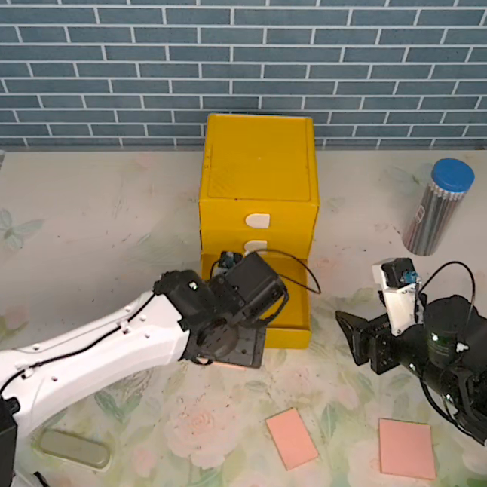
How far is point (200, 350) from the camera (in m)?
0.59
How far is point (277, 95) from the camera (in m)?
1.16
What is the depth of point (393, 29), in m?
1.04
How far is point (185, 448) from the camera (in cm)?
83.9
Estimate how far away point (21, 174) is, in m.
1.20
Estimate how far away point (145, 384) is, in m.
0.90
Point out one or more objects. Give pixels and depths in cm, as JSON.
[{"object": "yellow three-drawer cabinet", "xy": [258, 193], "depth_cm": 87.1}, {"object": "blue-capped striped cylinder", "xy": [432, 218], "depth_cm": 98.2}, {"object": "translucent green eraser block", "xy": [60, 445], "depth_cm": 81.3}]
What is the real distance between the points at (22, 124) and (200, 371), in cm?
67.8
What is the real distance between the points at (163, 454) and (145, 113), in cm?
68.0
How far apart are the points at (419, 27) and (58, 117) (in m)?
0.76
